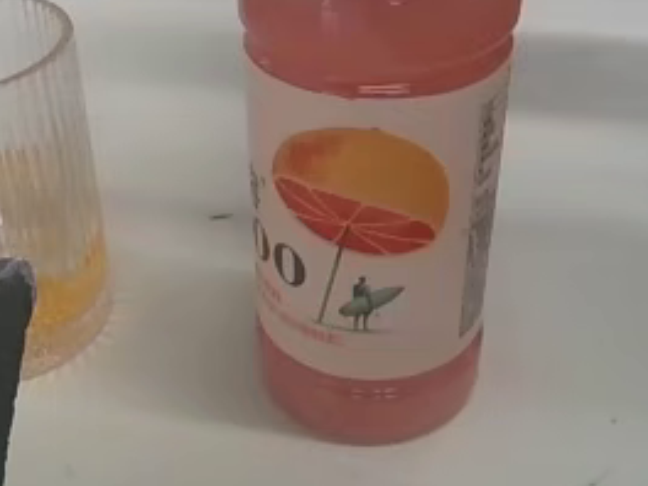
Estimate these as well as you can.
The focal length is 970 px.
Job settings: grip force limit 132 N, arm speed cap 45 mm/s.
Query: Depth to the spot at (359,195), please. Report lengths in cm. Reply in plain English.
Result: In this image, the depth of the spot at (359,195) is roughly 21.6 centimetres.
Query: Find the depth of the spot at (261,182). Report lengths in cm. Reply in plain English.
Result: The spot at (261,182) has a depth from the camera of 23.0 centimetres.
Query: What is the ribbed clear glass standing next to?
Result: The ribbed clear glass is next to a bottle of pink liquid, on the same white surface.
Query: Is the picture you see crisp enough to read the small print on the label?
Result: No, the image is soft and slightly blurry, so the small print can't be read.
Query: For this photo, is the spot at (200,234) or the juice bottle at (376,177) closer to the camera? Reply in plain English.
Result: Between the spot at (200,234) and the juice bottle at (376,177), the one that comes first in depth is the juice bottle at (376,177).
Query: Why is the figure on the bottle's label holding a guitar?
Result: The figure on the label is holding a surfboard, not a guitar.
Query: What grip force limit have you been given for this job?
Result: My grip force limit for this job is 132 N.
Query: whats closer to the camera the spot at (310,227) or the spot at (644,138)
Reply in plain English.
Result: Of the spot at (310,227) and the spot at (644,138), the lower depth value goes to the spot at (310,227).
